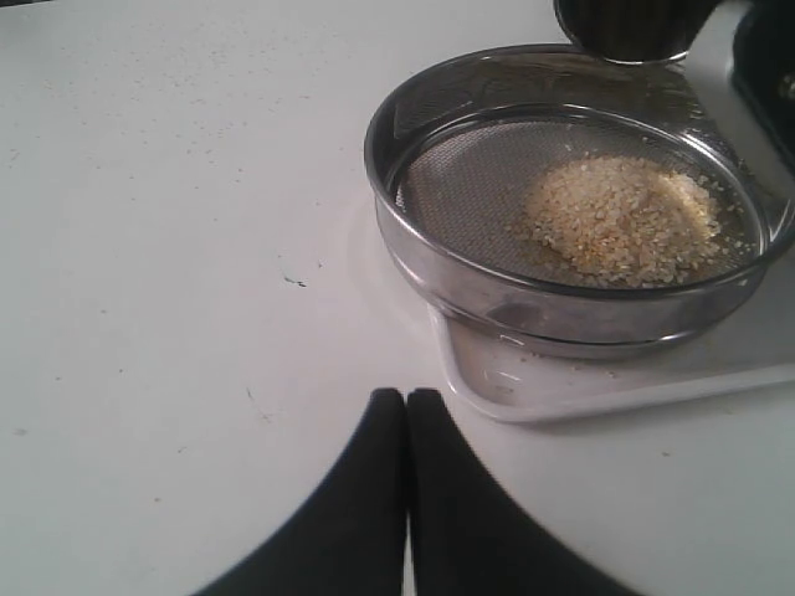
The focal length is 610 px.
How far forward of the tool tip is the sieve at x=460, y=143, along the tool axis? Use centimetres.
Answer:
Approximately 28.6 centimetres
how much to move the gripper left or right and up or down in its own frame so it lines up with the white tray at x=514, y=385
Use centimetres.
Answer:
Right: 5.1 centimetres, then down: 7.0 centimetres
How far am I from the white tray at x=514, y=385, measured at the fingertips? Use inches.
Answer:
Approximately 6.3 inches
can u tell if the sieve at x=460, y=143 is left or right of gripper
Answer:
Right
